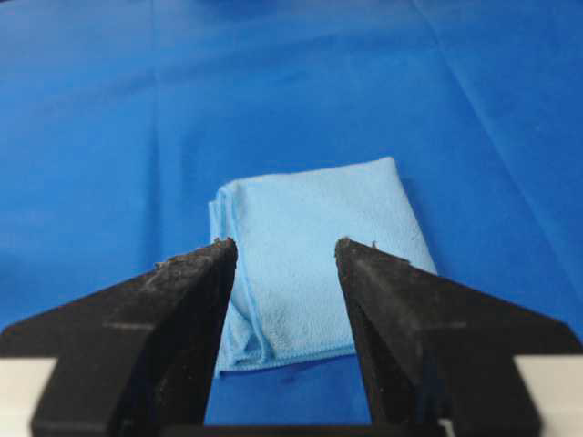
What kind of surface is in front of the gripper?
A blue, cloth-like covering with creases
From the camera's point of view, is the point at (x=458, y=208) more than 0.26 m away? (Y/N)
Y.
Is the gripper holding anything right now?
No, the gripper's fingers are open with nothing held between them.
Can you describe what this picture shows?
A light blue cloth lies partly folded on a darker blue surface, with two black gripper fingers reaching in from the bottom of the view.
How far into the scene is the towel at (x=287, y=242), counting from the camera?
0.411 m.
